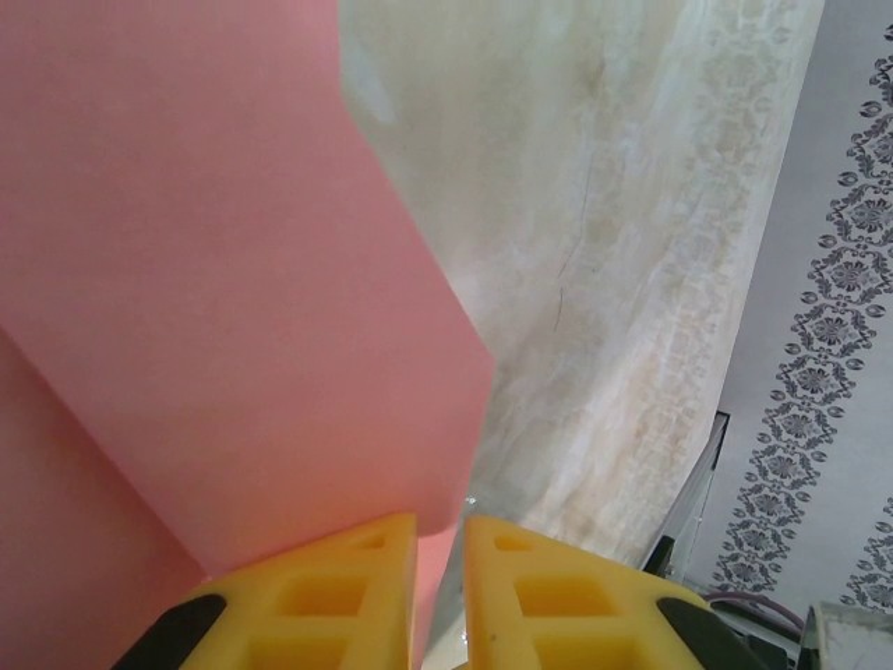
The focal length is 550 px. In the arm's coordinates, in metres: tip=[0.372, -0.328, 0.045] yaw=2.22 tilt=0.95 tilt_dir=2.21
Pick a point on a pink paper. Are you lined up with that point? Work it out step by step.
Pink paper: at (225, 289)
Where the gripper would land if it went straight down: (400, 516)
Error right in the image ~ -0.019 m
Error up in the image ~ 0.047 m
Image right, in the arm's axes = (cos(yaw), sin(yaw)) = (cos(2.22), sin(2.22)) = (-0.605, 0.797)
Image up, in the arm's axes = (-sin(yaw), cos(yaw)) = (-0.797, -0.605)
Move = error right * image right + error up * image up = -0.019 * (-0.605, 0.797) + 0.047 * (-0.797, -0.605) = (-0.026, -0.044) m
Goal = tip + move = (0.372, -0.328) + (-0.026, -0.044) = (0.346, -0.372) m
Distance to move = sqrt((-0.026)**2 + (-0.044)**2) = 0.051 m
Lined up (within 0.02 m)? 0.051 >= 0.02, so no
